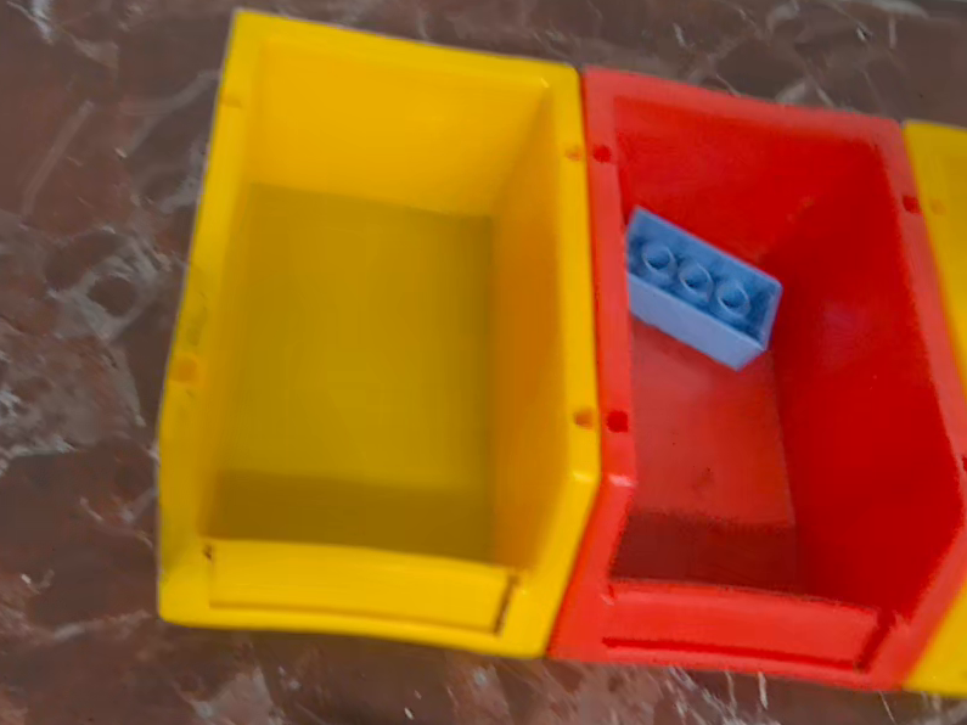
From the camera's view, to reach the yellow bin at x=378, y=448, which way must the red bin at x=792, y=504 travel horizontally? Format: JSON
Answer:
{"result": "left"}
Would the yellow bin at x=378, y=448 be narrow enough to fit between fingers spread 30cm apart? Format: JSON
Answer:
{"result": true}
